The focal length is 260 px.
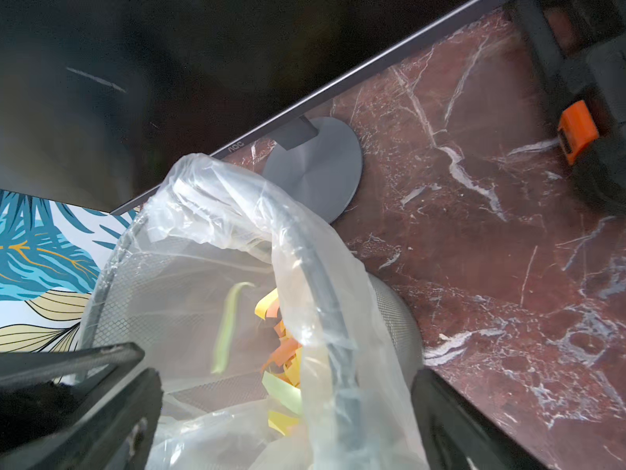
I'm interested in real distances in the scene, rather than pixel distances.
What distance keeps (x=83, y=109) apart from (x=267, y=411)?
31.1 centimetres

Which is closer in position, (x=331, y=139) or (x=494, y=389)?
(x=494, y=389)

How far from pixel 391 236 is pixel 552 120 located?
197mm

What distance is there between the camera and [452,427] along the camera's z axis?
0.264 ft

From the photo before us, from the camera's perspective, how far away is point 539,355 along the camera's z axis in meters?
0.279

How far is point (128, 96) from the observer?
213 mm

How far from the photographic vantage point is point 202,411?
0.804 feet

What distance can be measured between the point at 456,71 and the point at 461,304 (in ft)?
0.934

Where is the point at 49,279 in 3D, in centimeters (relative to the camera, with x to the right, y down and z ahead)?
(-65.5, 10.3, 58.6)

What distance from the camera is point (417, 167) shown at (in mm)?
372

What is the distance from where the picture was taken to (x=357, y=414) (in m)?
0.088

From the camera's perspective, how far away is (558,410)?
0.266m

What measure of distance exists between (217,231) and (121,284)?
4.08 inches

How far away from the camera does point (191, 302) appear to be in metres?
0.263

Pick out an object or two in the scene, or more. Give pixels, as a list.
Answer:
- bag (229, 325)

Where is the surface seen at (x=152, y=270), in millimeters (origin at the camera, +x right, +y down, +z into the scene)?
(-143, 30, 220)

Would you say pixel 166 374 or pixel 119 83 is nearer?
pixel 119 83

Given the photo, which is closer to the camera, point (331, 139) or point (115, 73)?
point (115, 73)
